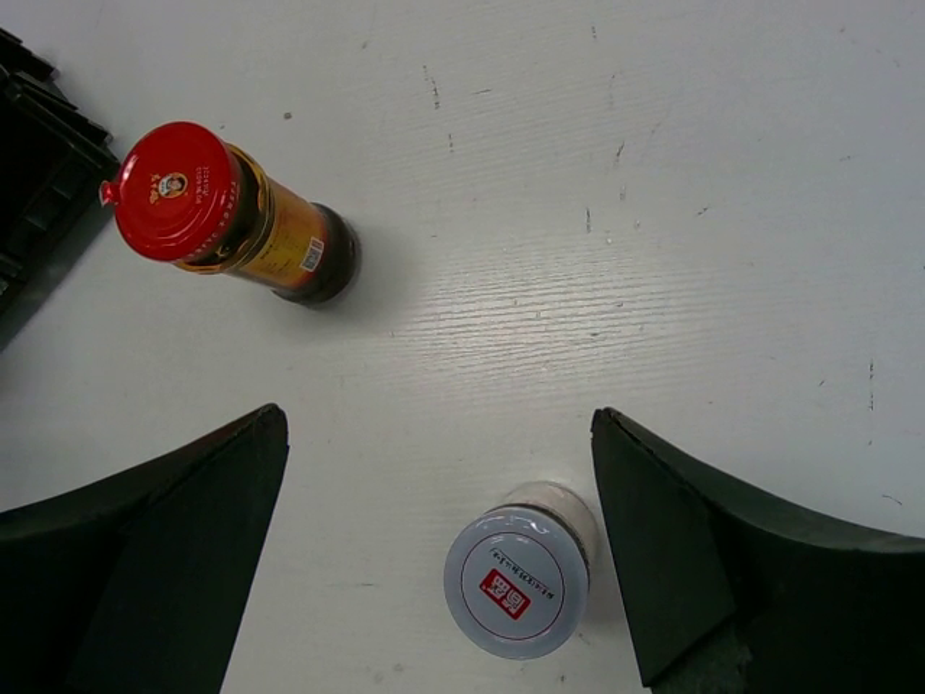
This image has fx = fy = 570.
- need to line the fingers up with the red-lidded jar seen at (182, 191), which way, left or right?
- Left
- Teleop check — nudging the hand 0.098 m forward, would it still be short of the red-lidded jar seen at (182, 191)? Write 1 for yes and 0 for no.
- 1
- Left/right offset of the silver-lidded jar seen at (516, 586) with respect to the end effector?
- 0.029 m right
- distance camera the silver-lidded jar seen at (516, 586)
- Approximately 0.237 m
